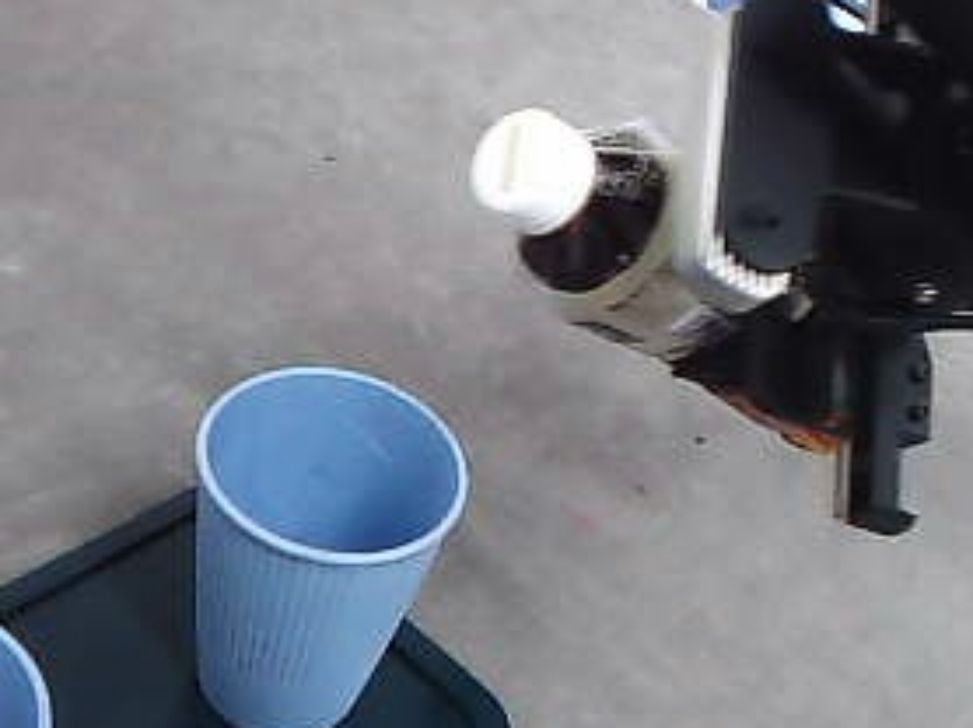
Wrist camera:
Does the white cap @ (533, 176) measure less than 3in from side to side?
yes
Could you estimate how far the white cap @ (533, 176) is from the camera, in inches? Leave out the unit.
14.7
